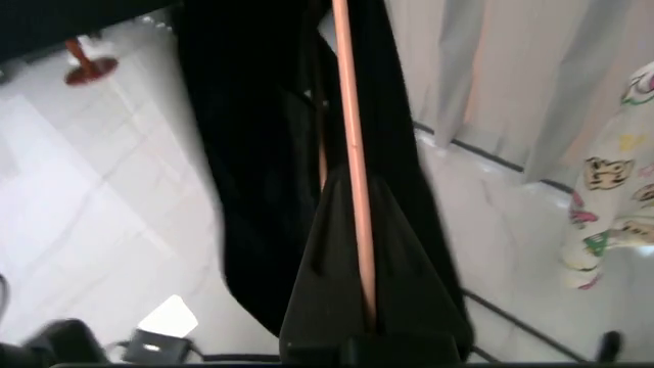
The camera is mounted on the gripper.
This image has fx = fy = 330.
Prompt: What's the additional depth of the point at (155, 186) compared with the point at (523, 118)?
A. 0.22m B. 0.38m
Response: B. 0.38m

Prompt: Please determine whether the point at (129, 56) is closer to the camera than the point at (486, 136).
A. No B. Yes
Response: A. No

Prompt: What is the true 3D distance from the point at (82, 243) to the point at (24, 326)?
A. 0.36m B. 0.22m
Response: A. 0.36m

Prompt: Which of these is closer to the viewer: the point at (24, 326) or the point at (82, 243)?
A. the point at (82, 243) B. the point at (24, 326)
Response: B. the point at (24, 326)

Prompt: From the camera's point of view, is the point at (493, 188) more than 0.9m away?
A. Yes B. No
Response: A. Yes

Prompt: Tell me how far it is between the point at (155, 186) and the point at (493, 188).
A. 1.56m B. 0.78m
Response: A. 1.56m

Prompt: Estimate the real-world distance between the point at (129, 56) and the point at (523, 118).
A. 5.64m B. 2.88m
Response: B. 2.88m

